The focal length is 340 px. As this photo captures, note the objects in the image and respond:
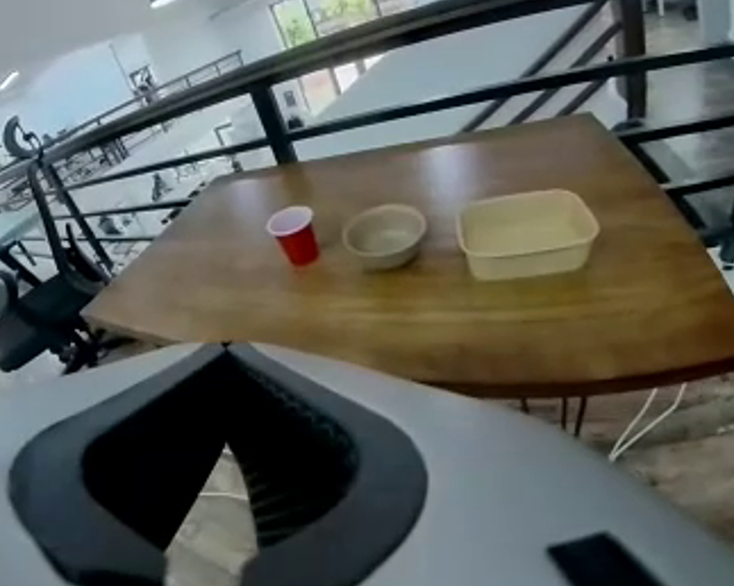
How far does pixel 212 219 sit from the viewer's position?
0.681 meters

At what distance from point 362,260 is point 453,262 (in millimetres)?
117

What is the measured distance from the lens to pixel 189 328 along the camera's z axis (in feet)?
1.556

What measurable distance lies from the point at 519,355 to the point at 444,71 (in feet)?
6.827

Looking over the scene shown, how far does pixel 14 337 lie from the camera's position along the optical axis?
34.72 inches

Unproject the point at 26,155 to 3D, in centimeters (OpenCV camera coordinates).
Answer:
(-119.4, -42.4, 75.2)

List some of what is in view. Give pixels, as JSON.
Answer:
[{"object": "black railing", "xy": [594, 32]}]

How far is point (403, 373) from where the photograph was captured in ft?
1.247

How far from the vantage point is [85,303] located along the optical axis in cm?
102.2

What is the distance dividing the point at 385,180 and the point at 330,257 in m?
0.194

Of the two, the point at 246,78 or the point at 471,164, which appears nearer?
the point at 471,164

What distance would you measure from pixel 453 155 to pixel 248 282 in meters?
0.421

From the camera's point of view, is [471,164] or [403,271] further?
[471,164]

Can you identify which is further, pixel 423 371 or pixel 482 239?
pixel 482 239

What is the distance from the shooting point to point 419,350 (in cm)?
39.7

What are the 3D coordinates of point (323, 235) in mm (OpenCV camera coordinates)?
(-68, -93, 571)

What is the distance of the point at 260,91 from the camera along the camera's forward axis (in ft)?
2.708

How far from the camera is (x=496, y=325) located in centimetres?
39.6
